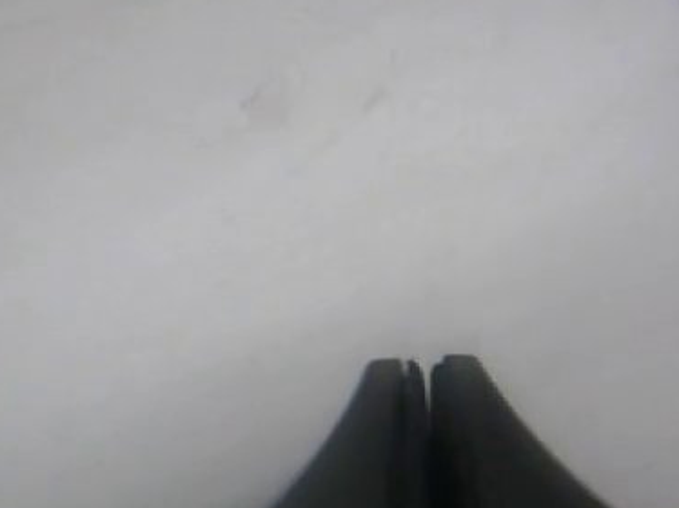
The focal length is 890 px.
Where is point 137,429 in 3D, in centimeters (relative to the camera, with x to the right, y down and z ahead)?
(-6.2, 5.4, 28.5)

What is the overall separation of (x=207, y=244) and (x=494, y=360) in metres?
0.101

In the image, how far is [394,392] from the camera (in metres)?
0.104

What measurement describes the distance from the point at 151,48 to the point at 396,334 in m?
0.122

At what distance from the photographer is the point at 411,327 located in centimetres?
29.2

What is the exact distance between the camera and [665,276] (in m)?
0.298

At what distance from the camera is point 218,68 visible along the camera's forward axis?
0.294 meters

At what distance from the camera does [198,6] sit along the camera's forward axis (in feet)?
0.968

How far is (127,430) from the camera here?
285 mm

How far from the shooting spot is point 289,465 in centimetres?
28.7

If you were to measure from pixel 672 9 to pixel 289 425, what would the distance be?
194 mm

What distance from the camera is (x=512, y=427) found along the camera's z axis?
95 millimetres

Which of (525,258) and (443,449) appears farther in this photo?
(525,258)

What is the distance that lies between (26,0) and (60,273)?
0.087 metres

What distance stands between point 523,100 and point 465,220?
0.152 ft

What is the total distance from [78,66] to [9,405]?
0.107 meters

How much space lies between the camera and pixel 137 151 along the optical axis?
29.1 centimetres

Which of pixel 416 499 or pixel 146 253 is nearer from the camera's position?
pixel 416 499

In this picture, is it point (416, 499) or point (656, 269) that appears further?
point (656, 269)

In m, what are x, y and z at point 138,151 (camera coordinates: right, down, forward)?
(-0.063, -0.033, 0.291)

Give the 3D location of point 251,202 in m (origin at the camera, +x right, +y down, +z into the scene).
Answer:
(-0.028, -0.017, 0.292)
